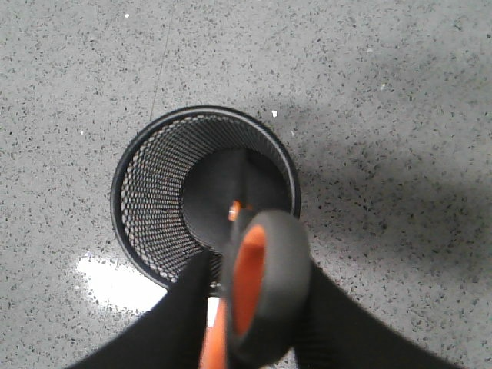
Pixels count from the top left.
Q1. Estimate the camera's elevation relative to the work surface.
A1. 26.6 cm.

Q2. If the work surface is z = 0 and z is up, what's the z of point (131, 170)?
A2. 8.7 cm.

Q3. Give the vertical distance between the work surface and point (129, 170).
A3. 8.8 cm.

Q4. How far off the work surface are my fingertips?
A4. 14.7 cm.

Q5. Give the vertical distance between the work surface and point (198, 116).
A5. 8.5 cm.

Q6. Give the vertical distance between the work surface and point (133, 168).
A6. 8.6 cm.

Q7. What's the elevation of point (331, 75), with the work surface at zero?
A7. 0.0 cm.

